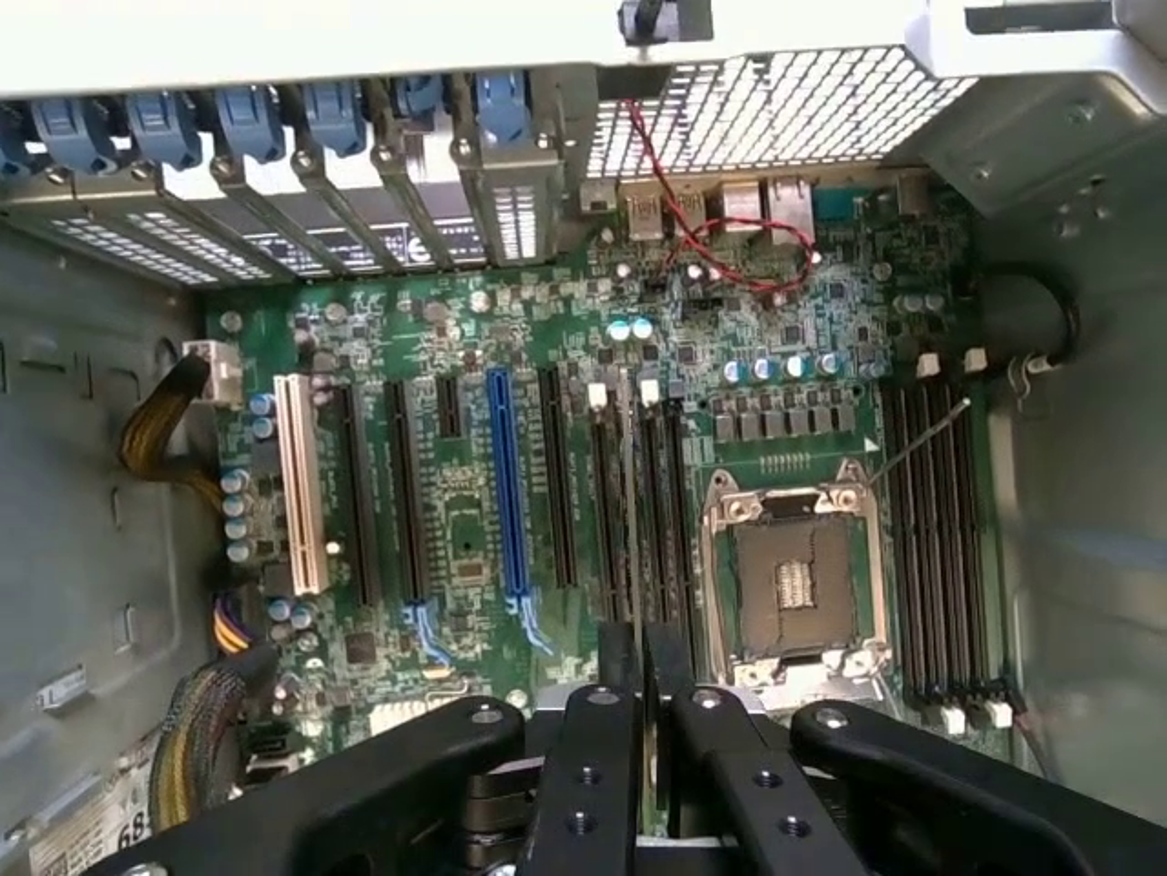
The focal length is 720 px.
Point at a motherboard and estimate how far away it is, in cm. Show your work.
Location: (484, 466)
Endpoints: (226, 503), (982, 440)
Apparent size = sqrt((982 - 226)**2 + (503 - 440)**2) = 759 px
Actual size ~ 31.9 cm
Depth = focal length * actual size / apparent size = 720 * 31.9 / 759 = 30.3 cm
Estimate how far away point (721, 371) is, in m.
0.30
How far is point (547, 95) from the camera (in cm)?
18.1
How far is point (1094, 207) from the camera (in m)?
0.24
